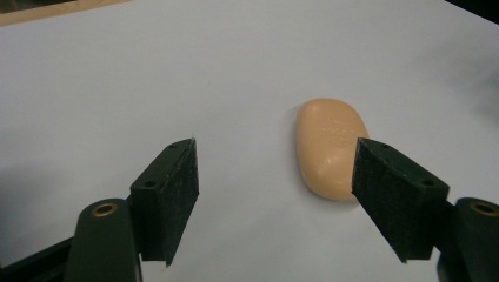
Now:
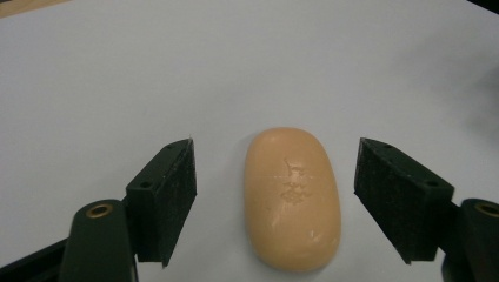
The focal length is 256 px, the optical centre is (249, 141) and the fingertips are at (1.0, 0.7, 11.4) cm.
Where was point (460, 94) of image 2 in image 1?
[472, 87]
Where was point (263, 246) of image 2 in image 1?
[313, 178]
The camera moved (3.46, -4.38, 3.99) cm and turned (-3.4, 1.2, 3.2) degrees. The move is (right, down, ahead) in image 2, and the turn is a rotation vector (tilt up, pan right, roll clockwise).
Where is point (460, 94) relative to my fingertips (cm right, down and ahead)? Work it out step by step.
Same point in image 1: (472, 87)
Lens distortion: small
Corrected for the turn = (472, 87) rotated by (3.4, -1.2, -3.2) degrees = (462, 60)
Disparity in y = 60 − 94 = -34 px
Pixels from centre = 60 − 141 = -81 px
Depth = (focal length × move down − pixels from centre × move ahead) / disparity = (256 × (-4.38) − (-81) × 3.99) / (-34) = (-1121.28 − (-323.19)) / (-34) = -798.09 / (-34) = 23.5 cm
Right of the camera ≈ 19.6 cm
Down from the camera ≈ -4.3 cm
From the fingertips = (right, down, depth) − fingertips = (19.6, -4.3, 23.5) − (1.0, 0.7, 11.4) = (18.6, -5.0, 12.1) cm
Between the fingers? no
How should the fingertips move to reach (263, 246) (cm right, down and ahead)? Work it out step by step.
Same point in image 1: (313, 178)
Lens distortion: small
Corrected for the turn = (313, 178) rotated by (3.4, -1.2, -3.2) degrees = (308, 159)
Disparity in y = 159 − 246 = -87 px
Pixels from centre = 159 − 141 = 18 px
Depth = (focal length × move down − pixels from centre × move ahead) / disparity = (256 × (-4.38) − 18 × 3.99) / (-87) = (-1121.28 − 71.82) / (-87) = -1193.1 / (-87) = 13.7 cm
Right of the camera = (x − centre x) × depth / focal length = (263 − 249) × 13.7 / 256 = 0.7 cm
Down from the camera = (y − centre y) × depth / focal length = (246 − 141) × 13.7 / 256 = 5.6 cm
From the fingertips = (right, down, depth) − fingertips = (0.7, 5.6, 13.7) − (1.0, 0.7, 11.4) = (-0.3, 4.9, 2.3) cm
Between the fingers? no
